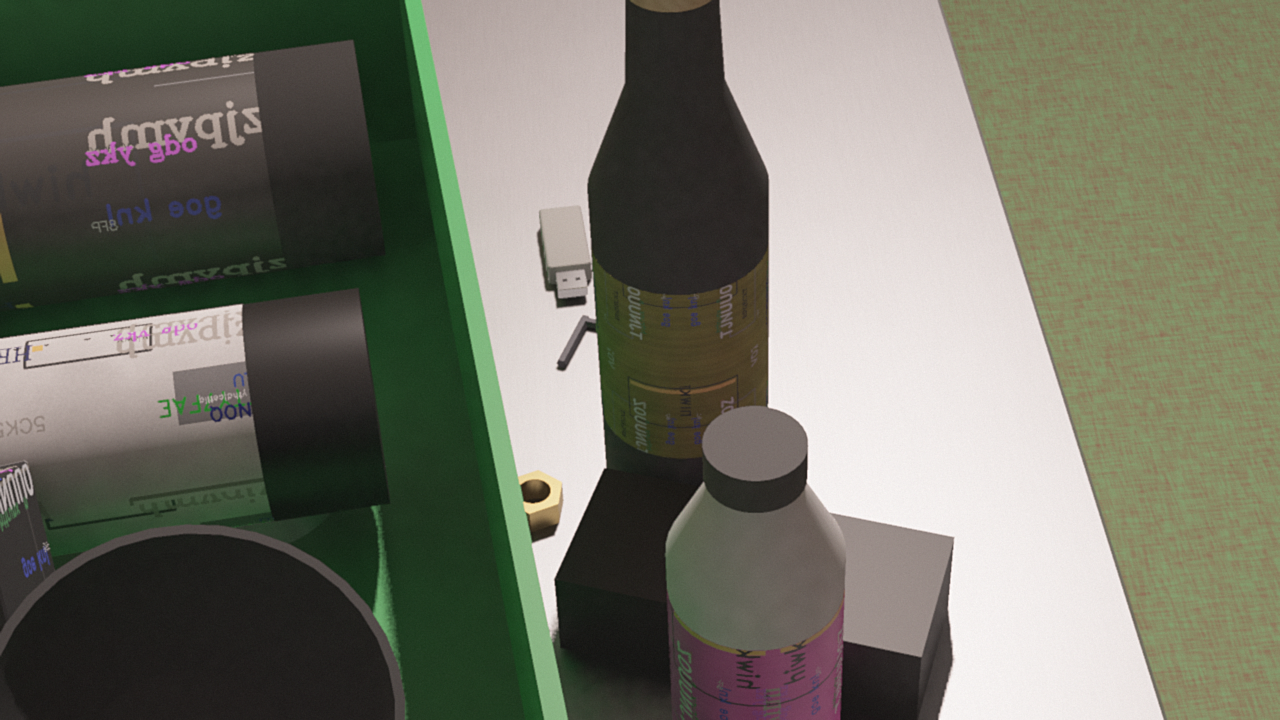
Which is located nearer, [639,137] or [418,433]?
[639,137]

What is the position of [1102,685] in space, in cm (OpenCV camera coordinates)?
(15.5, 10.9, 72.8)

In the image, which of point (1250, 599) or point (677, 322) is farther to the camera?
point (1250, 599)

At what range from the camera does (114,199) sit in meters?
0.833

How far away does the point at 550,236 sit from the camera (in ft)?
2.949

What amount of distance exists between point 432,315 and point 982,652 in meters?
0.268

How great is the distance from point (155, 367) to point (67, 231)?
0.460 ft

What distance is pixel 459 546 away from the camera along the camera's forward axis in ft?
2.564

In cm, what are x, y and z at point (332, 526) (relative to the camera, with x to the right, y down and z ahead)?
(-11.2, 6.1, 79.1)

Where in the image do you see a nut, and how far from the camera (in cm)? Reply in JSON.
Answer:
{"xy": [544, 491], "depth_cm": 79.8}

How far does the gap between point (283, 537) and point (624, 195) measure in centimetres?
19.2

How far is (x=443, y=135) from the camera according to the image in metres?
0.768

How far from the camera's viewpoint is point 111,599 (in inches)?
25.97

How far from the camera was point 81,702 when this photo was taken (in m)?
0.659

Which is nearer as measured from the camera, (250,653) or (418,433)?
(250,653)

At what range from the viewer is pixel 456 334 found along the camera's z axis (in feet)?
2.728

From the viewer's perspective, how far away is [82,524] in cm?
72.1

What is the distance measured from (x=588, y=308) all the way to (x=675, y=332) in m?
0.165
